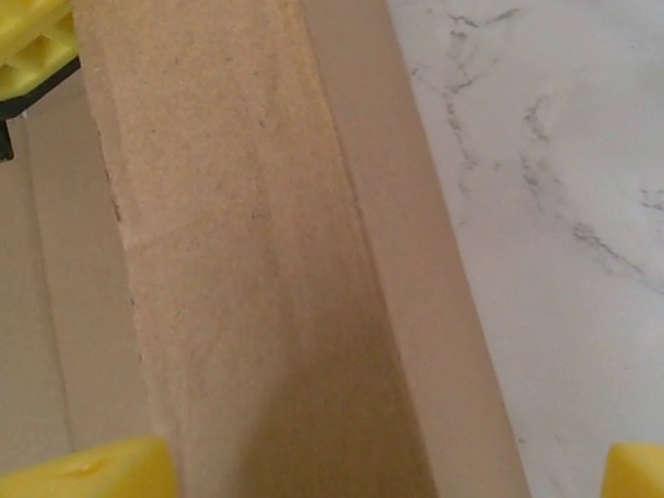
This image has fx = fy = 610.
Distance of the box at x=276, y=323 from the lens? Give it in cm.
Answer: 10.6 centimeters, roughly.
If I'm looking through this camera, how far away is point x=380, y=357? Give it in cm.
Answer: Somewhere near 9.9 centimeters.
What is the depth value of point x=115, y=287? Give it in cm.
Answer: Roughly 31.2 centimeters from the viewpoint.
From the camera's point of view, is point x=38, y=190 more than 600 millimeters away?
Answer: no
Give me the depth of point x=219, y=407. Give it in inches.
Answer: Close to 4.3 inches.
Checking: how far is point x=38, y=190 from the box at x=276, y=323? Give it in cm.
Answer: It comes to 27.5 centimeters.
